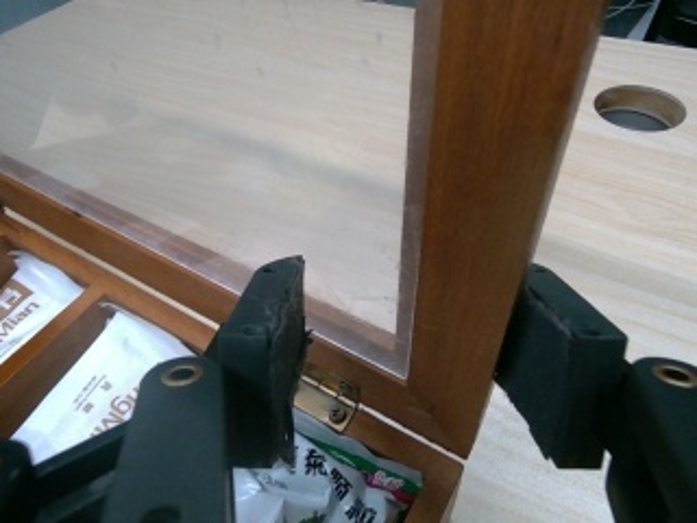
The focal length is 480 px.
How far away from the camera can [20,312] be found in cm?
18.0

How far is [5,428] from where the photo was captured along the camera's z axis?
14.3 centimetres

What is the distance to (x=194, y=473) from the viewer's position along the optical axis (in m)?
0.05

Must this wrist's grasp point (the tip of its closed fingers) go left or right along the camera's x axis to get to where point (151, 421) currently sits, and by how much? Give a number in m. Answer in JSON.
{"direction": "left", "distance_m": 0.035}

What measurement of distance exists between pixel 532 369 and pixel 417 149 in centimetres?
4.2

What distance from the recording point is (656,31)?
0.84 meters

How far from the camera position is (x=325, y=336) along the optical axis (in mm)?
112

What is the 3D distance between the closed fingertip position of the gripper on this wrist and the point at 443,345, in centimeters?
2.9

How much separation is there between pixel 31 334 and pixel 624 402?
0.610 feet

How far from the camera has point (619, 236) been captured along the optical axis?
0.22m

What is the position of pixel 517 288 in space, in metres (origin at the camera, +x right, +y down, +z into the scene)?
(0.026, 0.004, 0.072)

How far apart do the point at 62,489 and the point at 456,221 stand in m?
0.06

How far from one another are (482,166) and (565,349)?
0.099 feet

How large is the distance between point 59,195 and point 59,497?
0.481 feet

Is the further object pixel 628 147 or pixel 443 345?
pixel 628 147

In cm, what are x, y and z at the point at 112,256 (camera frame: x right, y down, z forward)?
(-8.3, -0.2, 16.7)

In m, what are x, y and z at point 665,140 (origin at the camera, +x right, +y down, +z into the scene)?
(0.176, -0.067, 0.258)

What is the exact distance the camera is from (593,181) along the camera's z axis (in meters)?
0.24

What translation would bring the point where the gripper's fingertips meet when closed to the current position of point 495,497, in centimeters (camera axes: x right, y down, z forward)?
(3.8, 7.1, 4.2)

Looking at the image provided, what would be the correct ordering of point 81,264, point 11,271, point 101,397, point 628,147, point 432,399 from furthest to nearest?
point 628,147
point 11,271
point 81,264
point 101,397
point 432,399

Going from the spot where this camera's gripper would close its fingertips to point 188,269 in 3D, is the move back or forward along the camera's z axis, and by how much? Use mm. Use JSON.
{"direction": "forward", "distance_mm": 29}

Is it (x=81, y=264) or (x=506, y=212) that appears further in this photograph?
(x=81, y=264)

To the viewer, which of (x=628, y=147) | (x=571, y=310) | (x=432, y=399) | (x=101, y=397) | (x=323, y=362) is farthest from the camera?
(x=628, y=147)

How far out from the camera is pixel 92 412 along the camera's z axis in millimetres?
143

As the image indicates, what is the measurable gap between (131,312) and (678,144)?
0.28 meters

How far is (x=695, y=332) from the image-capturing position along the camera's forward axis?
18.3 cm

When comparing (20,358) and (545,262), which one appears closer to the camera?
(20,358)
